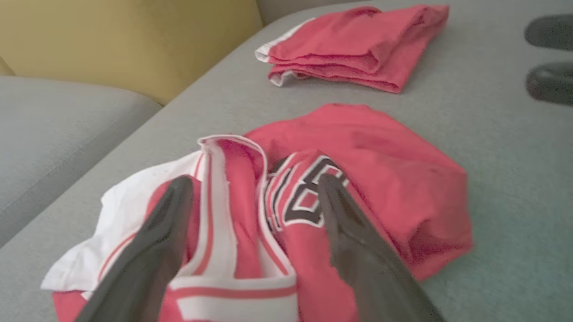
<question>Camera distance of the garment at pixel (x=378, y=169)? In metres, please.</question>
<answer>0.20 m</answer>
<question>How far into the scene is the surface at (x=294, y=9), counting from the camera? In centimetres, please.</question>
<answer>75 cm</answer>
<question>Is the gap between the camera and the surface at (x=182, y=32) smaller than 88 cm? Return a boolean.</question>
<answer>True</answer>
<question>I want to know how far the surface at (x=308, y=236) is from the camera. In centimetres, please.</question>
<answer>17 cm</answer>
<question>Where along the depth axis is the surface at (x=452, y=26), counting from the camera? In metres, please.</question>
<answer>0.41 m</answer>
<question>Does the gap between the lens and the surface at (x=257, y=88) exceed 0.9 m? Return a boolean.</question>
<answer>False</answer>
